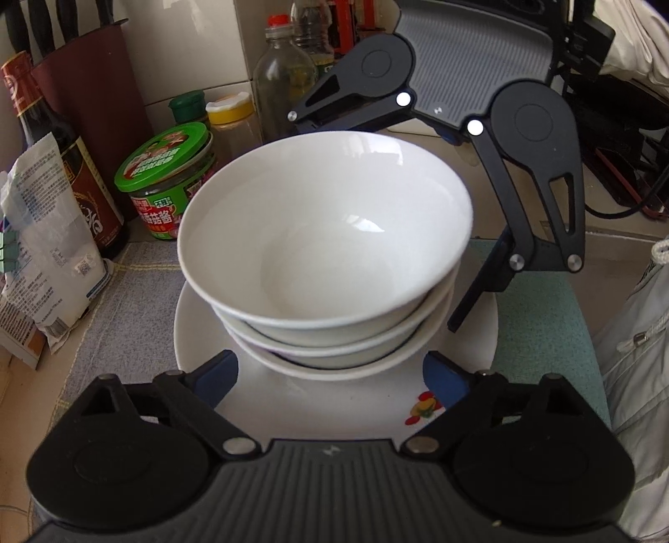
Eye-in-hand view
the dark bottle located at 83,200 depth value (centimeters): 21.6
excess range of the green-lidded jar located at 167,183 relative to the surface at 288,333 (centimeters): 14.4
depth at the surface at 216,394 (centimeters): 11.4
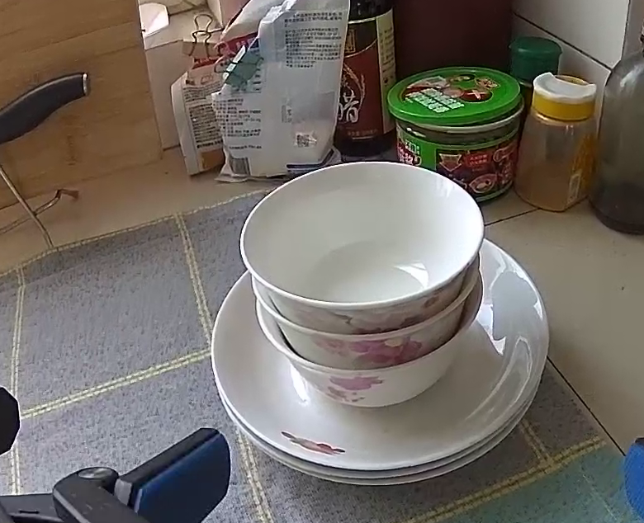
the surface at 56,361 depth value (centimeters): 39.8
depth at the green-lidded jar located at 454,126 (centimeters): 42.3
